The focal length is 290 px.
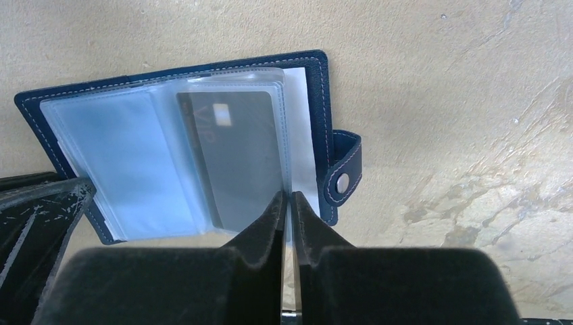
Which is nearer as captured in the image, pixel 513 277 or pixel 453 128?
pixel 453 128

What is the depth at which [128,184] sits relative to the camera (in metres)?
0.17

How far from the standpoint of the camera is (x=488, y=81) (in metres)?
0.16

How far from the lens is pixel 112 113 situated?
0.15m

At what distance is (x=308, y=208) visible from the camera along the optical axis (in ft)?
0.38

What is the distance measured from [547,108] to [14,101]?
0.966ft

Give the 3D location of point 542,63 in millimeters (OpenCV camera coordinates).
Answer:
(137, -56, 158)

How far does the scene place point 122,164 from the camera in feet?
0.54

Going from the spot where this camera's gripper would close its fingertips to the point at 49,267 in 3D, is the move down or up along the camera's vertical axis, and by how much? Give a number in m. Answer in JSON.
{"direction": "down", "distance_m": 0.032}

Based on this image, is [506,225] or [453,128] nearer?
[453,128]

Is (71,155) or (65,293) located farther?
(71,155)

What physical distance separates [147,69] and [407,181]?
16.5cm

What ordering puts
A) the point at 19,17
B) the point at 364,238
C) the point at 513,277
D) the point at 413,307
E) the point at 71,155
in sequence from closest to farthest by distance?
the point at 413,307
the point at 19,17
the point at 71,155
the point at 364,238
the point at 513,277

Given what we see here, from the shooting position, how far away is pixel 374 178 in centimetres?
18.7

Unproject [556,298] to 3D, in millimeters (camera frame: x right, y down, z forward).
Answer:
(230, 113, 252)

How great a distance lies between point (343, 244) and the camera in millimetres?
83

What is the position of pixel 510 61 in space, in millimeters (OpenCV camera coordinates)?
(118, -57, 157)

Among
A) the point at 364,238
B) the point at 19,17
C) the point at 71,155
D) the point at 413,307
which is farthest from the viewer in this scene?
the point at 364,238

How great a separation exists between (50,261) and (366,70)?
184mm

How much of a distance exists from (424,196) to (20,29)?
24.1cm

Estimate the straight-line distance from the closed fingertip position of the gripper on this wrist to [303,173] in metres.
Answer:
0.02

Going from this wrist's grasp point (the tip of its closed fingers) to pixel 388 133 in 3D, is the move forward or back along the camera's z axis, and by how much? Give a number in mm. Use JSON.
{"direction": "forward", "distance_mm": 23}

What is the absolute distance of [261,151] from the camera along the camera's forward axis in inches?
5.88

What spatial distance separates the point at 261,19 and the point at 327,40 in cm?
3.4

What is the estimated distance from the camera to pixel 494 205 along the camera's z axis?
0.20 metres

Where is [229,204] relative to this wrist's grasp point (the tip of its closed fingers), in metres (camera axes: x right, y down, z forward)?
(-0.035, 0.006, 0.023)
